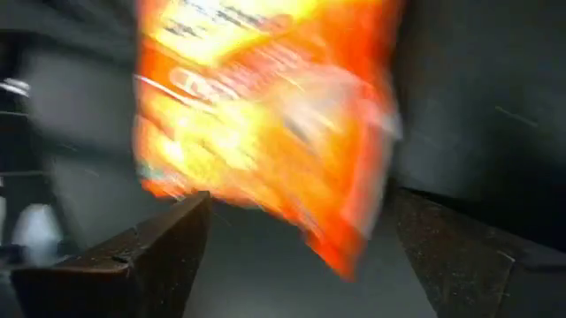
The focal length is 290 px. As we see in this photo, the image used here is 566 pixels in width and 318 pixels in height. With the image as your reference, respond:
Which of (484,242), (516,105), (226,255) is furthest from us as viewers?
(226,255)

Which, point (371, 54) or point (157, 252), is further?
point (371, 54)

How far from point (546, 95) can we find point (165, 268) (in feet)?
0.387

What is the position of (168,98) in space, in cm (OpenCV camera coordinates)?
(-5.2, -2.7, 13.2)

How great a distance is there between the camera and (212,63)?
11.6 centimetres

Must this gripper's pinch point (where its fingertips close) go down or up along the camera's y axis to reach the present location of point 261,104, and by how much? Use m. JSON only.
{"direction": "up", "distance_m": 0.038}

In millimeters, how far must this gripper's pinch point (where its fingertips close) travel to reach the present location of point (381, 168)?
31

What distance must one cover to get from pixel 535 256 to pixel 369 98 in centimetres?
5.9

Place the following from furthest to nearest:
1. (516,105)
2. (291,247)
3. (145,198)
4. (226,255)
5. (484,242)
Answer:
(145,198)
(226,255)
(291,247)
(516,105)
(484,242)

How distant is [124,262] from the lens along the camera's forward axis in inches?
2.29

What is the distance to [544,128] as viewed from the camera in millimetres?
85

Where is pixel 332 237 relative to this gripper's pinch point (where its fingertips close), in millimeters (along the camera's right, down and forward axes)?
(8, 10, -7)

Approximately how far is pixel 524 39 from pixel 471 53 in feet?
0.044

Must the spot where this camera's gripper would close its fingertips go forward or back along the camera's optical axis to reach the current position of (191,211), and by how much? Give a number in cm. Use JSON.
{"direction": "back", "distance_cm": 2.3}

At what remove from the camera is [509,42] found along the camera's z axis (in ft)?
0.290

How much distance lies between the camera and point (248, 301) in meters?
0.157

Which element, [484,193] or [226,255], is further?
[226,255]

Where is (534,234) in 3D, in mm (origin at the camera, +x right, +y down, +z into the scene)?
(78, 24, 87)

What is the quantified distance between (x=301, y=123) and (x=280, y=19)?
37mm

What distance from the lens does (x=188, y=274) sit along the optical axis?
87 mm

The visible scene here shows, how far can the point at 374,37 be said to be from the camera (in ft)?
0.312

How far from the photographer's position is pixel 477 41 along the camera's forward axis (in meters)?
0.093

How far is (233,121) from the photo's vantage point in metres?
0.116

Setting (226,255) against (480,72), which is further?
(226,255)

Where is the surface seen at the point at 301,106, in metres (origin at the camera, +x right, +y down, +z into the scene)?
(0.007, -0.018, 0.102)

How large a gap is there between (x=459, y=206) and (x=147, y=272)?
0.320ft
